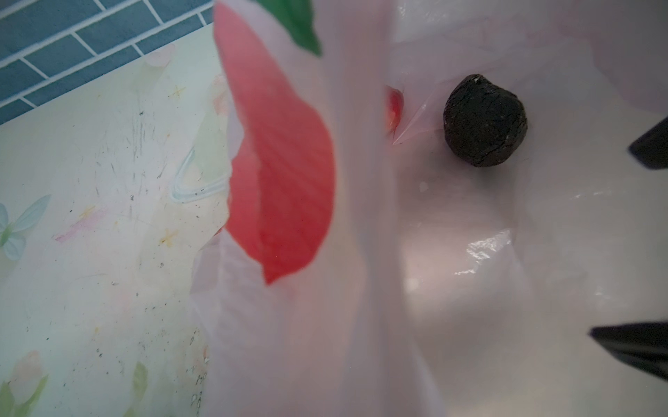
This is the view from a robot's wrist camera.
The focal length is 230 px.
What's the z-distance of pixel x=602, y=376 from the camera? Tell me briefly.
Its depth is about 16.9 cm.
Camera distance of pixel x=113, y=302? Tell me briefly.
Close to 24.8 cm.
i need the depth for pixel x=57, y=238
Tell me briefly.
Depth: 28.7 cm.
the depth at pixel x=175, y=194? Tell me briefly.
I'd say 28.1 cm.
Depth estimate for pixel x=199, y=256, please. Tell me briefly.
About 24.7 cm.
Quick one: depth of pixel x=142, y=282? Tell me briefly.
I'd estimate 25.0 cm.
